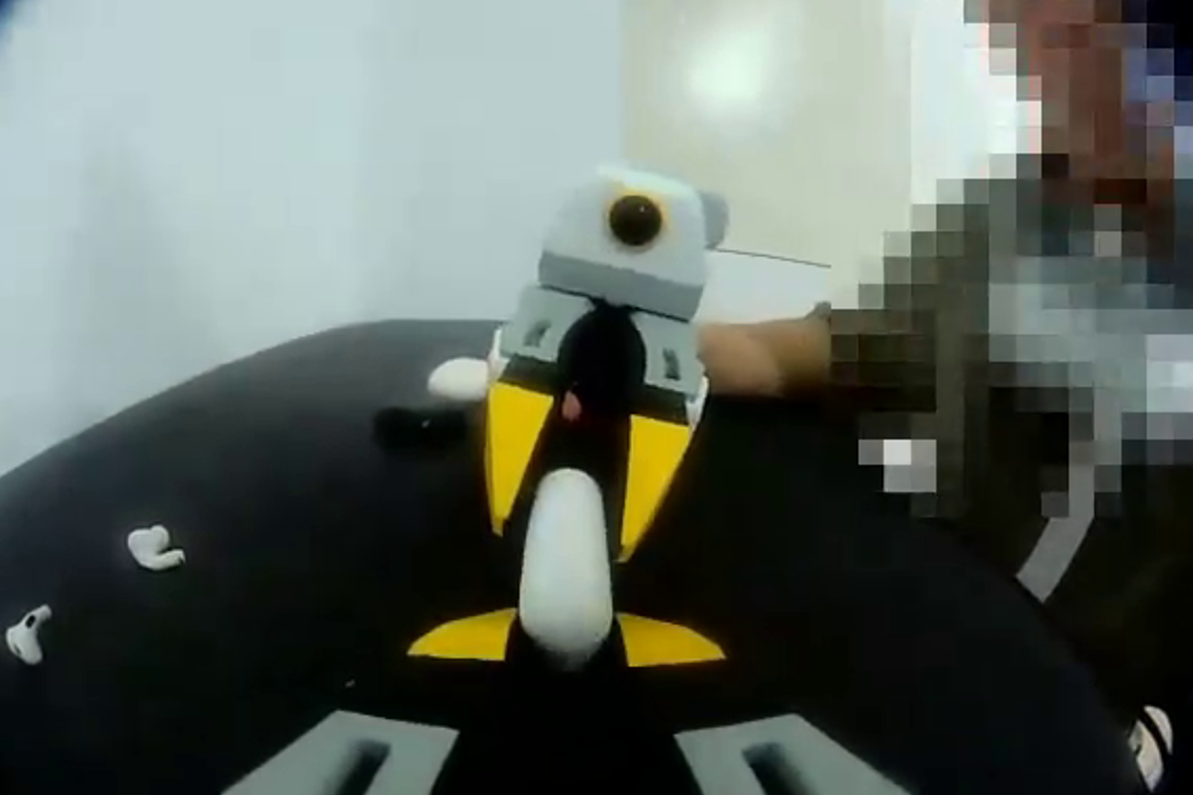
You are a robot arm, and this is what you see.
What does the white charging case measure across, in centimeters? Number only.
2.1
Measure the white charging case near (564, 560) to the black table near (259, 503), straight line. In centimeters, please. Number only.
16.5
